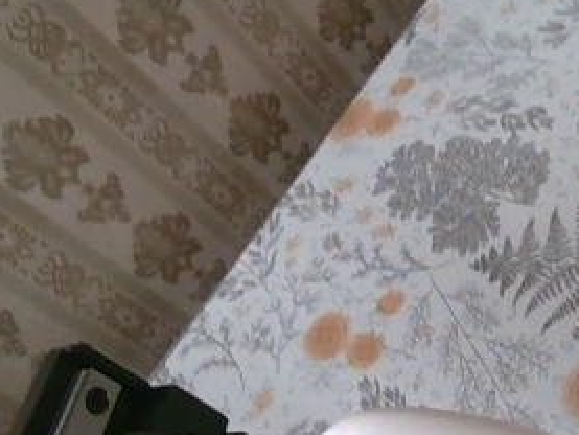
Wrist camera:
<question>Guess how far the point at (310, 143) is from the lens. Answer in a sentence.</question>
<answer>From where the picture was taken, the point at (310, 143) is about 32.5 inches away.</answer>
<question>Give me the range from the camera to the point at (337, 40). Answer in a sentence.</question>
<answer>The range from the camera to the point at (337, 40) is 32.1 inches.</answer>
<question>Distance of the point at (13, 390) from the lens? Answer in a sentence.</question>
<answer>From the viewpoint of this photo, the point at (13, 390) is 28.2 inches away.</answer>
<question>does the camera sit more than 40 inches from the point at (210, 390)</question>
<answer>Nope.</answer>
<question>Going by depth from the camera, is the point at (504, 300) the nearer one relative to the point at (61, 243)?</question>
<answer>Yep.</answer>
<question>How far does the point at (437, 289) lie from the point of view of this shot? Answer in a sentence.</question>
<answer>The camera sees the point at (437, 289) at a depth of 22.1 inches.</answer>
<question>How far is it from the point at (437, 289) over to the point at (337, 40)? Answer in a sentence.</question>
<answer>The real-world distance between the point at (437, 289) and the point at (337, 40) is approximately 13.4 inches.</answer>
